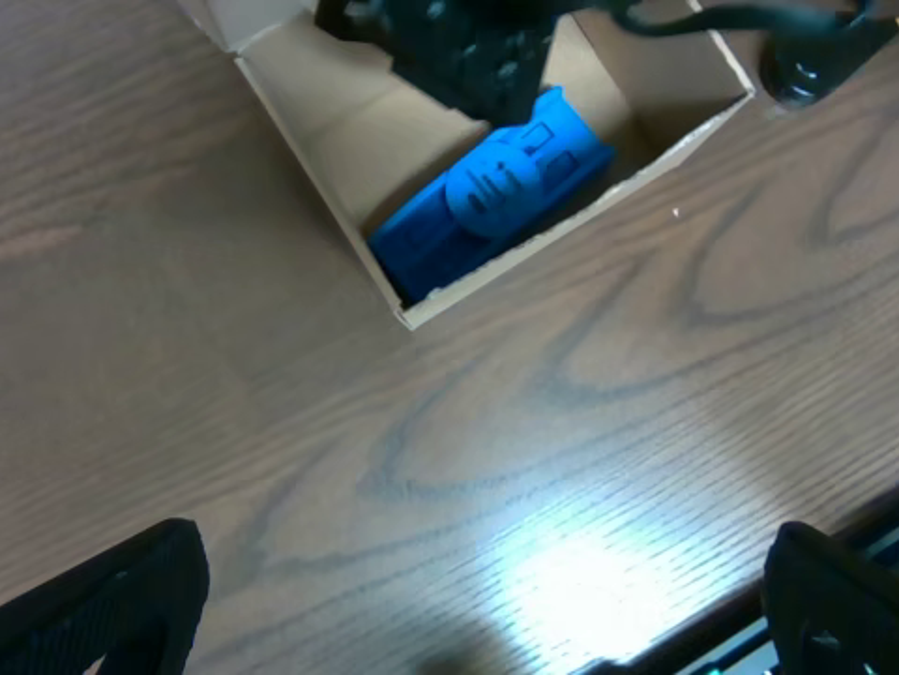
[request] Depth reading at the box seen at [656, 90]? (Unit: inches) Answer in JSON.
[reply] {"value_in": 13}
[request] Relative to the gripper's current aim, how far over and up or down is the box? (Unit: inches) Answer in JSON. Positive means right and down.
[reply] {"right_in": 4, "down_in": -2}
